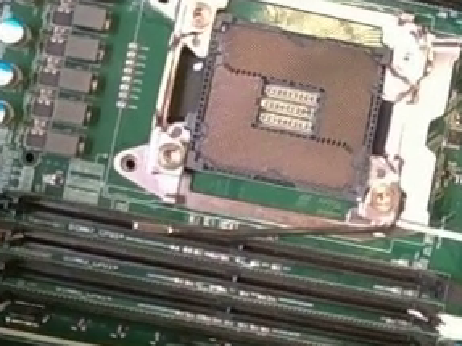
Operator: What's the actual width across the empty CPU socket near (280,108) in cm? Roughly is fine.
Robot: 6cm.
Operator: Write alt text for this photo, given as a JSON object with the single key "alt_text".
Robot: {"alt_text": "Close-up of a green circuit board with a square socket in a metal frame and a row of long dark slots below it."}
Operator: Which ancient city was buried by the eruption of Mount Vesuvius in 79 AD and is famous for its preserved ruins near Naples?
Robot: The city was Pompeii.
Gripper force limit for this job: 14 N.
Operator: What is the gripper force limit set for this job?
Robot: The gripper force limit is 14 N.
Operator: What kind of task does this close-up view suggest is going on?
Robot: Computer hardware assembly or servicing
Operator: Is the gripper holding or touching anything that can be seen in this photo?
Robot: No gripper is visible in the photo, so nothing can be seen being held or touched.
